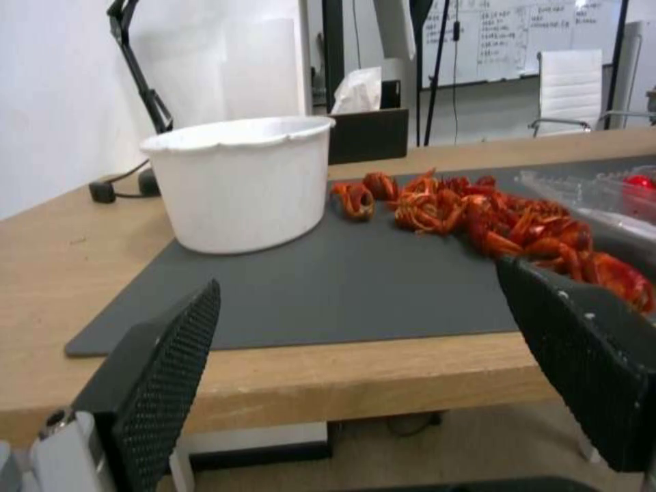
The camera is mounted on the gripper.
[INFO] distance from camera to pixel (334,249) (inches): 13.5
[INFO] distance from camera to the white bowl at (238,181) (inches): 12.3
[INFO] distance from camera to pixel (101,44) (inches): 27.9
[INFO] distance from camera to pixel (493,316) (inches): 9.1
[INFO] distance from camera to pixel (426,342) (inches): 8.5
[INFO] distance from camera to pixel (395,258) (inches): 12.4
